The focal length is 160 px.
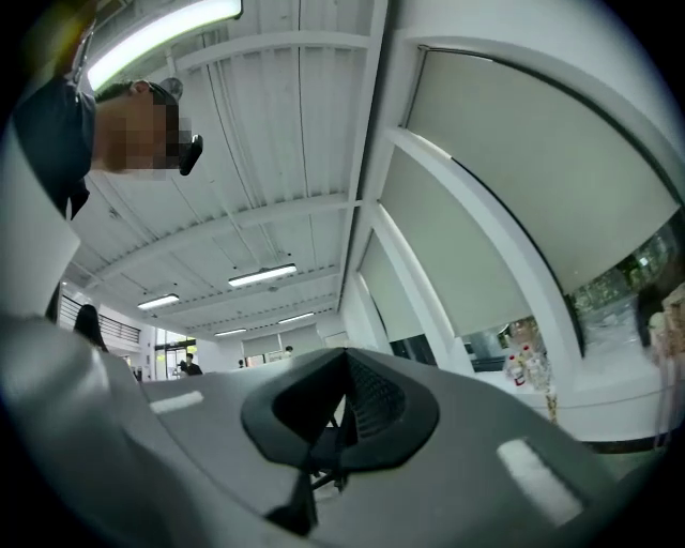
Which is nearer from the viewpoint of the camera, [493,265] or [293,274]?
[493,265]

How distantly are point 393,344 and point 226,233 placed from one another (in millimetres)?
3074

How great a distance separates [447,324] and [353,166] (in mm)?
1708

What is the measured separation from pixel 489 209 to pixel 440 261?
2.039 feet

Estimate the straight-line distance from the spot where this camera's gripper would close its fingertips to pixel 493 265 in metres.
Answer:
1.069

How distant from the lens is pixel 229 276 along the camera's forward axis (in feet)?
8.457

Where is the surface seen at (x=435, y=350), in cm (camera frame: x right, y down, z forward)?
(74.5, 67.3, 117.4)

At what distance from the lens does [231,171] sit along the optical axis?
124.4 centimetres

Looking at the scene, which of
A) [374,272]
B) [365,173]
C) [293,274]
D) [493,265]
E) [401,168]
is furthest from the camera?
[293,274]

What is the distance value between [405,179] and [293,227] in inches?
61.78

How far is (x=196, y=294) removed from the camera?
8.538ft

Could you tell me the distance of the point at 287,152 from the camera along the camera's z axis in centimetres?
130.9

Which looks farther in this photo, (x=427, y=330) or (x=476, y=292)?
(x=427, y=330)

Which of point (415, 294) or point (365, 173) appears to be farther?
point (365, 173)

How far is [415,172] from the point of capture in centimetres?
114.0

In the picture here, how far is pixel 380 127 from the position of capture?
1133 millimetres

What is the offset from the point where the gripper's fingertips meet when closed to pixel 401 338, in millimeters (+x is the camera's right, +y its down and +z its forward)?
(816, 941, 2069)

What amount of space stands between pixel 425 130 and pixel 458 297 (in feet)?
4.245

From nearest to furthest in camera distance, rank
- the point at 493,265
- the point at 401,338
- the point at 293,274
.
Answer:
the point at 493,265 < the point at 401,338 < the point at 293,274

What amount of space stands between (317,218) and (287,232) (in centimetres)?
48.4

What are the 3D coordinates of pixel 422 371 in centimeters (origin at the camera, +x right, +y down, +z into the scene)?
(3.8, 5.1, 6.9)

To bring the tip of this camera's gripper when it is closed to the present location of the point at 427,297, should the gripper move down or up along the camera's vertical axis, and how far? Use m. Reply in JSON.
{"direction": "down", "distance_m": 0.171}

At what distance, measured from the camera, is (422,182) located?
1110 mm

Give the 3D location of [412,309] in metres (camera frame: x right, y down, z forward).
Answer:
(0.781, 0.464, 1.792)

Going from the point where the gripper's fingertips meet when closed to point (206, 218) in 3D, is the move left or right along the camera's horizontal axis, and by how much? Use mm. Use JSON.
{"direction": "left", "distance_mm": 1669}

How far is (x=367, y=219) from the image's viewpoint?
6.600 feet

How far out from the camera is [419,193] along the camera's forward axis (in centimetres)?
118.0
